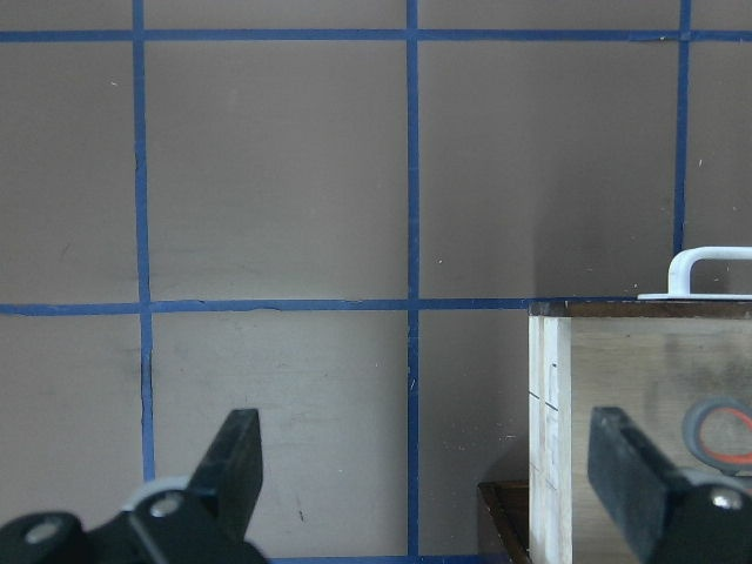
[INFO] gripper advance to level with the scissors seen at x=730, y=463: 201 millimetres
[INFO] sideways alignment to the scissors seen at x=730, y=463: right by 222 millimetres
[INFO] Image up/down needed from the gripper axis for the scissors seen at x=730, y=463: down
